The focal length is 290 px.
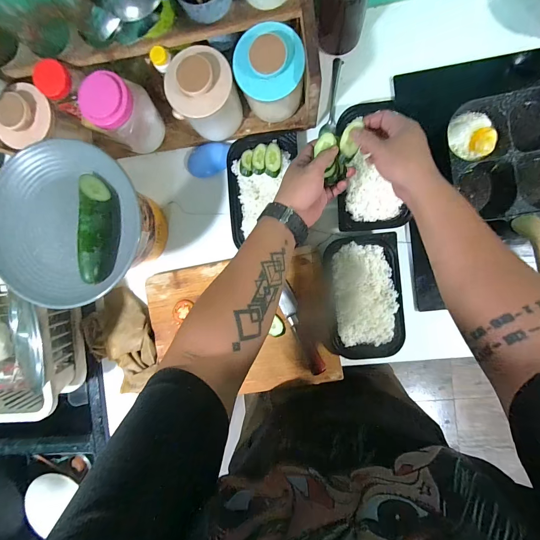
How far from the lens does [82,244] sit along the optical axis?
408mm

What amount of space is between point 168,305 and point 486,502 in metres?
0.53

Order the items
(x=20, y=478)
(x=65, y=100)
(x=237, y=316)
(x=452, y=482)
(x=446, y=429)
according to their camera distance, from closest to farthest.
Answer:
(x=452, y=482)
(x=237, y=316)
(x=65, y=100)
(x=20, y=478)
(x=446, y=429)

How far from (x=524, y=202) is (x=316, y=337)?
42.1 centimetres

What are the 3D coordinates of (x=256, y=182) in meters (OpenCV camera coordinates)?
(-0.027, -0.167, 0.557)

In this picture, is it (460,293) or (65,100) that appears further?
(65,100)

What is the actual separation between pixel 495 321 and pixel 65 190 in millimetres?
606

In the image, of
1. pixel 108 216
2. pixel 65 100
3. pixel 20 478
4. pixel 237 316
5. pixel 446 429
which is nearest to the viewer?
pixel 237 316

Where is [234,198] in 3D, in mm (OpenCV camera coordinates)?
(-67, -136, 559)

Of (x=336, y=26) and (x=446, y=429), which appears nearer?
(x=336, y=26)

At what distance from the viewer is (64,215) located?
0.46 m

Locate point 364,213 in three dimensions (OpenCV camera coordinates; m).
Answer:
(0.176, -0.106, 0.544)

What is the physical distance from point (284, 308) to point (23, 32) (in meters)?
0.60

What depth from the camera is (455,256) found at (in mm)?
345

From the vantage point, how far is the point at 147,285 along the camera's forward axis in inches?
23.39

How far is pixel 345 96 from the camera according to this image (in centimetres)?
55.5

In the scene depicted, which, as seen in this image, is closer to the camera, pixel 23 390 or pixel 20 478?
pixel 23 390

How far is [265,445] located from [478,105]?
0.74 metres

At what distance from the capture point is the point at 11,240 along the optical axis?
1.468 feet

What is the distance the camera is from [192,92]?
448 millimetres

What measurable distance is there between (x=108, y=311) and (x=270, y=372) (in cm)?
36.0

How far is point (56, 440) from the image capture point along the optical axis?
0.70 metres

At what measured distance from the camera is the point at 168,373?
0.28 meters
